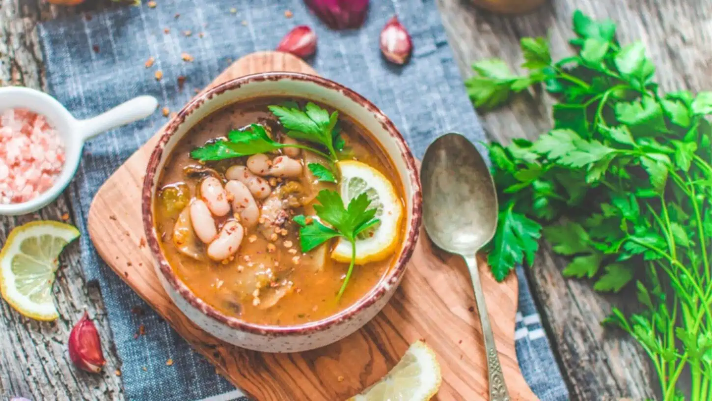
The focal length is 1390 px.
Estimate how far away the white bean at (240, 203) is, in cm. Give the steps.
Edge pixels: (229, 180), (255, 224)
Physical size ≈ 2.7 cm
Size in pixels = sqrt((255 - 229)^2 + (224 - 180)^2) = 51 px
Depth = focal length * physical size / size in pixels = 1390 * 2.7 / 51 = 73.6 cm
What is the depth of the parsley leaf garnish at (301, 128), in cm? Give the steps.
Edge pixels: (270, 105), (343, 144)
Physical size ≈ 4.4 cm
Size in pixels = sqrt((343 - 270)^2 + (144 - 105)^2) = 83 px
Depth = focal length * physical size / size in pixels = 1390 * 4.4 / 83 = 73.7 cm
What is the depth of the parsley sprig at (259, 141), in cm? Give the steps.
Edge pixels: (190, 152), (335, 177)
Physical size ≈ 7.8 cm
Size in pixels = sqrt((335 - 190)^2 + (177 - 152)^2) = 147 px
Depth = focal length * physical size / size in pixels = 1390 * 7.8 / 147 = 73.8 cm
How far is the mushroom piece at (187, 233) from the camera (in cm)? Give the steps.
Edge pixels: (184, 207), (201, 260)
Physical size ≈ 2.9 cm
Size in pixels = sqrt((201 - 184)^2 + (260 - 207)^2) = 56 px
Depth = focal length * physical size / size in pixels = 1390 * 2.9 / 56 = 72.0 cm
